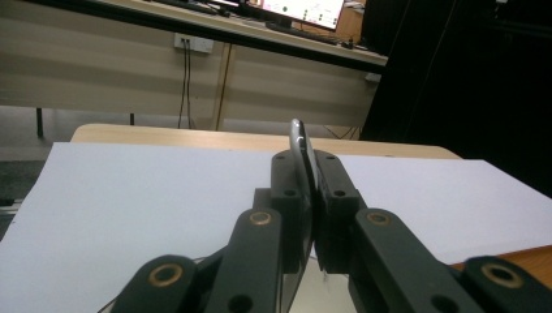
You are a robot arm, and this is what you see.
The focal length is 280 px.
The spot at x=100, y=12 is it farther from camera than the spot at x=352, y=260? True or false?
true
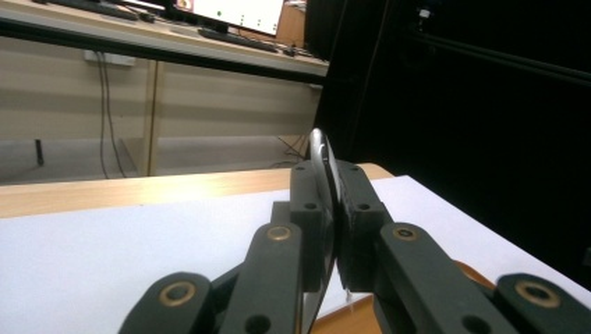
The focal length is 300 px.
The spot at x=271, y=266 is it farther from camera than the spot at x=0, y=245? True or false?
false
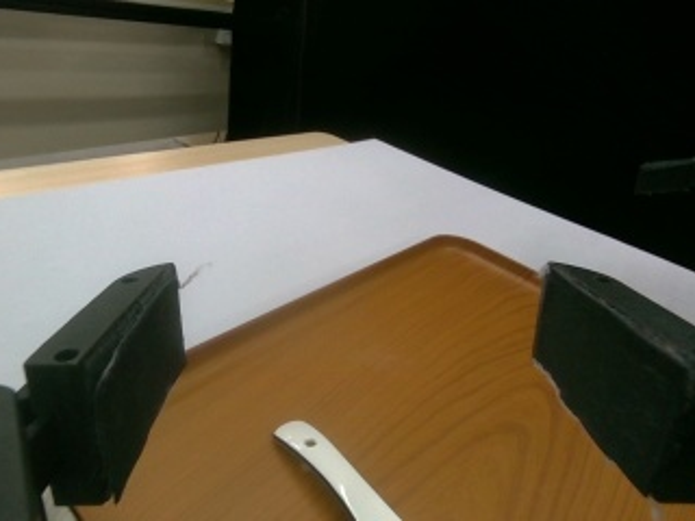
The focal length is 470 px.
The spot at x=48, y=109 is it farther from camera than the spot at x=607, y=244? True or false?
true
